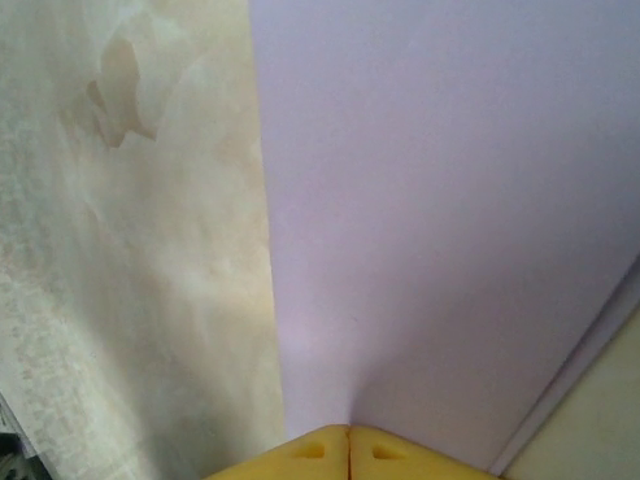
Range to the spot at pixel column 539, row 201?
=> The depth is 56 mm.
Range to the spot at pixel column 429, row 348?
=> The depth is 74 mm.
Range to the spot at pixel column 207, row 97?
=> The depth is 106 mm.
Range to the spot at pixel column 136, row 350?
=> The depth is 178 mm.
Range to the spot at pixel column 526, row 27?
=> The depth is 54 mm.
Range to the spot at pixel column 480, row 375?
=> The depth is 67 mm.
